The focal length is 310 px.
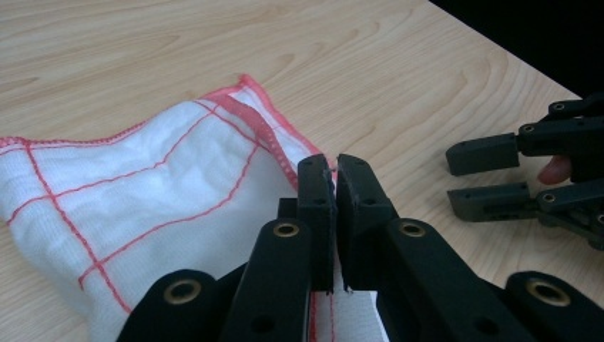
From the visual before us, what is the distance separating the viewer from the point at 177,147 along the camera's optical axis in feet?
0.589

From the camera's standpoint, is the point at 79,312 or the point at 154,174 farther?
the point at 154,174

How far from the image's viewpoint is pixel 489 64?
30.9 cm

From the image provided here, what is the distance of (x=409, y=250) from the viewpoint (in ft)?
0.212

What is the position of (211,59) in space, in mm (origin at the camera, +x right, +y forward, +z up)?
(-69, 236, 86)

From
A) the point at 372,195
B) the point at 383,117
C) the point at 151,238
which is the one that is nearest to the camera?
the point at 372,195

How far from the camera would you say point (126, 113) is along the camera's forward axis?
19.2 centimetres

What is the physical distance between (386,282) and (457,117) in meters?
0.219

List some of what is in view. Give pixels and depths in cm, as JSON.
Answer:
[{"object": "cloth", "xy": [141, 193], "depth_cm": 16.1}]

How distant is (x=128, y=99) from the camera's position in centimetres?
20.0

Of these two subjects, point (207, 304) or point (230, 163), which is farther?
point (230, 163)

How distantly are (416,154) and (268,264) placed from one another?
0.182 m

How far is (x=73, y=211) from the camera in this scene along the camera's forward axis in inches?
5.32

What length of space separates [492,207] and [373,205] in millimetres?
126

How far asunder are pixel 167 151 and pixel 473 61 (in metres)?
0.297

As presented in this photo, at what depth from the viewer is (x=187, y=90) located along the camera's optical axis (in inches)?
8.38

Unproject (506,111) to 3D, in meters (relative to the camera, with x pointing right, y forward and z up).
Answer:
(0.179, 0.269, 0.052)

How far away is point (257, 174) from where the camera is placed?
174 millimetres
